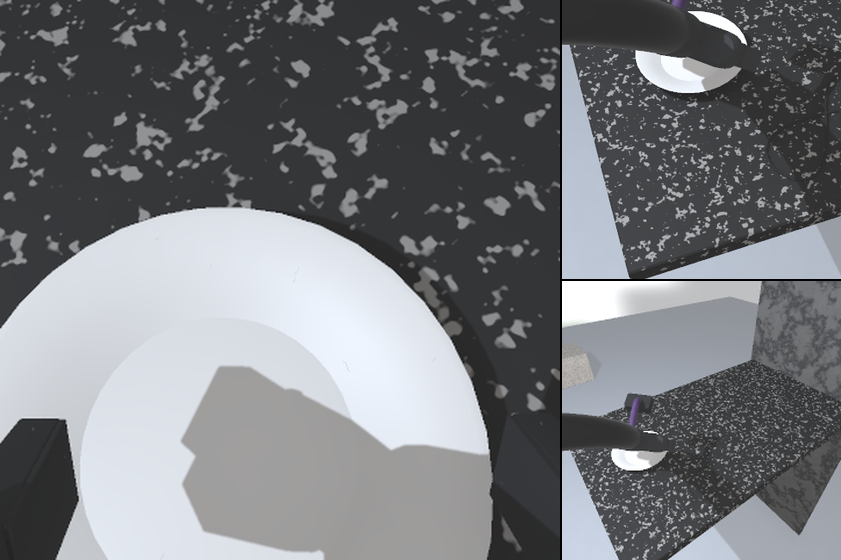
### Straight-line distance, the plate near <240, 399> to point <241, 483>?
1.0 in

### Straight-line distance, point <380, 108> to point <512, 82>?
2.1 in

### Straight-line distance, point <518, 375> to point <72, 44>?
8.8 in

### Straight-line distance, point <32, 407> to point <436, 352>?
4.9 in

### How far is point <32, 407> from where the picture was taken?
6.1 in

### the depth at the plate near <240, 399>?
6.4 in

